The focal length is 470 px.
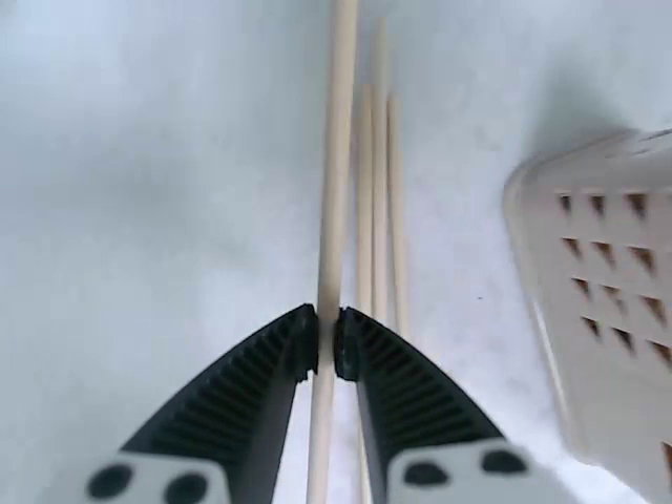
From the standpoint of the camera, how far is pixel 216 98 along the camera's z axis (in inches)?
6.87

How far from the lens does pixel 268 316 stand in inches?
7.43

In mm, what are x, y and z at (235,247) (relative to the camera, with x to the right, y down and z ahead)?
(-42, -2, 181)

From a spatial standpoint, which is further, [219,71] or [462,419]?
[219,71]

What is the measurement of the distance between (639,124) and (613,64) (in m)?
0.029

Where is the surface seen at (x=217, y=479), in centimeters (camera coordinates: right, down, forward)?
(-2.0, 3.6, 7.4)

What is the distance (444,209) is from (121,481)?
15.5 centimetres

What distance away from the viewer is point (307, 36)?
182 mm

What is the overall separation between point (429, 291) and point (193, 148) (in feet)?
0.361

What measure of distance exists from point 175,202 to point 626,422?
0.624 feet

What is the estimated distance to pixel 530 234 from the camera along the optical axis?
8.03 inches

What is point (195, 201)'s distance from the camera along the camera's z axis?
0.577 feet

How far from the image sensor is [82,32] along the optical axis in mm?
162

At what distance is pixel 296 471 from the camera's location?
206 mm

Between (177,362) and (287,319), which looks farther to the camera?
(177,362)

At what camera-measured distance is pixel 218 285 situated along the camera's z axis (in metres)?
0.182

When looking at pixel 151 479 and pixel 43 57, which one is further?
pixel 43 57
